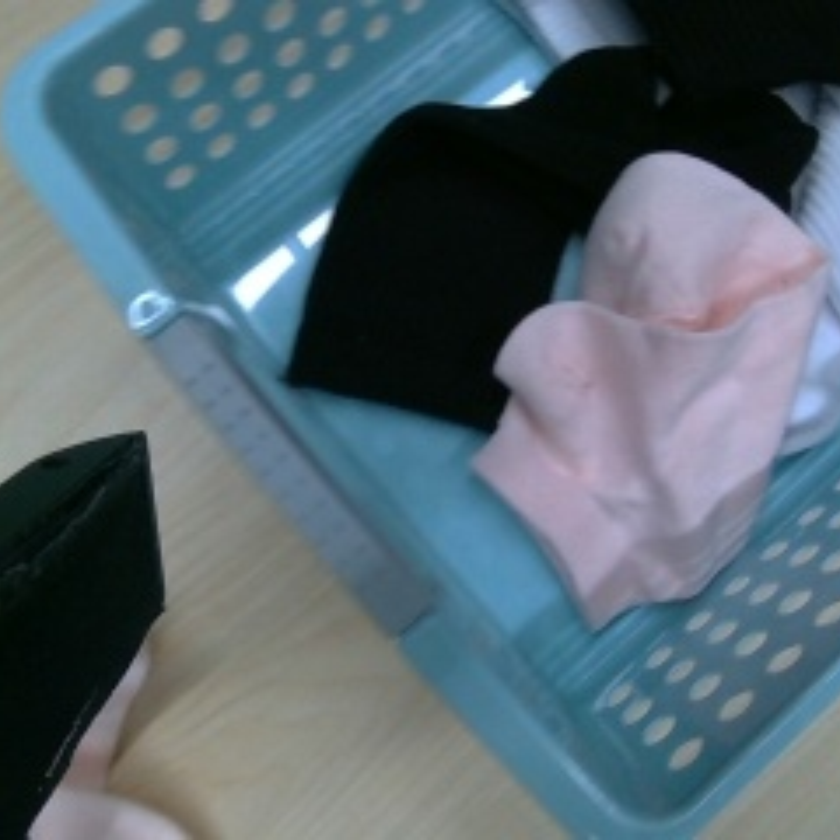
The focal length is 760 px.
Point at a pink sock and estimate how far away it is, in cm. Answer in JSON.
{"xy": [656, 428], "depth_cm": 21.2}
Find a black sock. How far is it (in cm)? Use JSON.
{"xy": [453, 246], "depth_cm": 23.8}
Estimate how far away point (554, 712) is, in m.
0.18
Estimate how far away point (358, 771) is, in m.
0.23
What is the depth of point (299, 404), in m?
0.23
